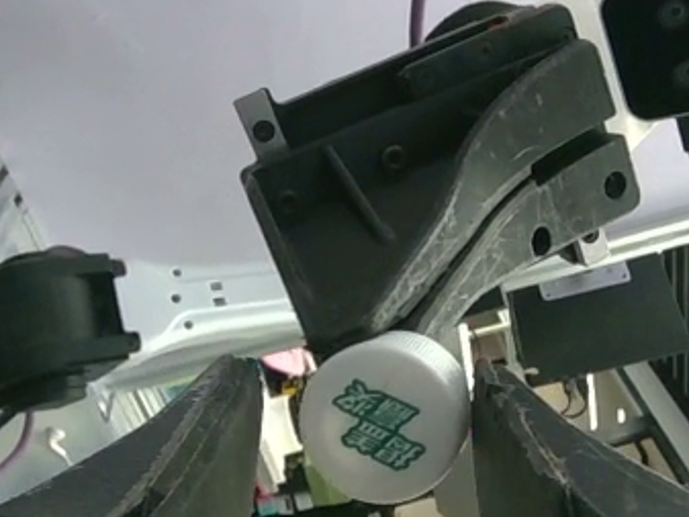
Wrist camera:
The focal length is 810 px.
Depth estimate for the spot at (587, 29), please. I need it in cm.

24.3 centimetres

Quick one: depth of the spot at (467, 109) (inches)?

8.4 inches

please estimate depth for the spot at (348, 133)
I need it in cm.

21.2 centimetres

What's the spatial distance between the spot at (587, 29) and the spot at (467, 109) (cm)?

6.0 centimetres

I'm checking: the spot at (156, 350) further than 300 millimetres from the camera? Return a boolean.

True

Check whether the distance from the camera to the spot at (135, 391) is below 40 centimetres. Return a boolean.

False

